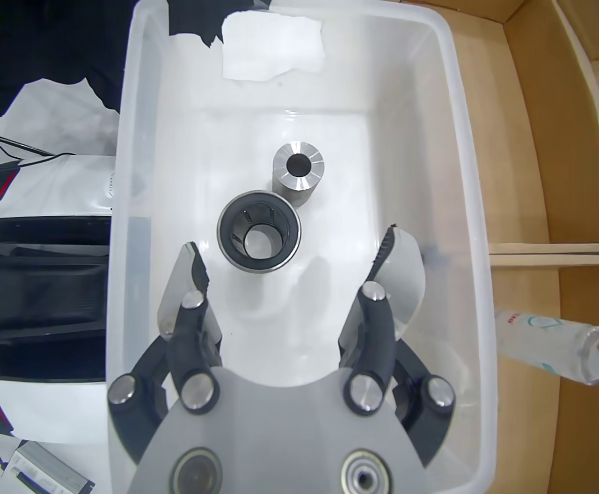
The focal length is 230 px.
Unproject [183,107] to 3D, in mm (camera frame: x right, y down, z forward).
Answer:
(-102, -124, 209)

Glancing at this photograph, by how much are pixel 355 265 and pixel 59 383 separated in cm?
56.3

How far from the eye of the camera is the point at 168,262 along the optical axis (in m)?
0.194

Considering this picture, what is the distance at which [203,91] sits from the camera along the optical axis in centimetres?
19.4

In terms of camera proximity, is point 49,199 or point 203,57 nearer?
point 203,57

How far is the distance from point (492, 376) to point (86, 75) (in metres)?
0.655

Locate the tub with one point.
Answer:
[461,155]

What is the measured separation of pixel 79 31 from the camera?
0.288 meters

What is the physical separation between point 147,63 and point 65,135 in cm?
97.5

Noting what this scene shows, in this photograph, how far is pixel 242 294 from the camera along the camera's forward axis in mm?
198

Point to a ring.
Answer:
(230, 223)

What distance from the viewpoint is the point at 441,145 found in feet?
0.448

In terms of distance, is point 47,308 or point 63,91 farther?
point 63,91

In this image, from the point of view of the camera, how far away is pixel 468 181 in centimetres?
12.1

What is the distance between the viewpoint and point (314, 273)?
20.6 cm

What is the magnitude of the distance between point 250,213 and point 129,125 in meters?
0.080

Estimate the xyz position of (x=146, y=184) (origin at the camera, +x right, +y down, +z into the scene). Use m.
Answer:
(-0.079, -0.029, 0.121)

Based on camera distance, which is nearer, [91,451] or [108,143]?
[91,451]

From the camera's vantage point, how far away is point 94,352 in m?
0.462
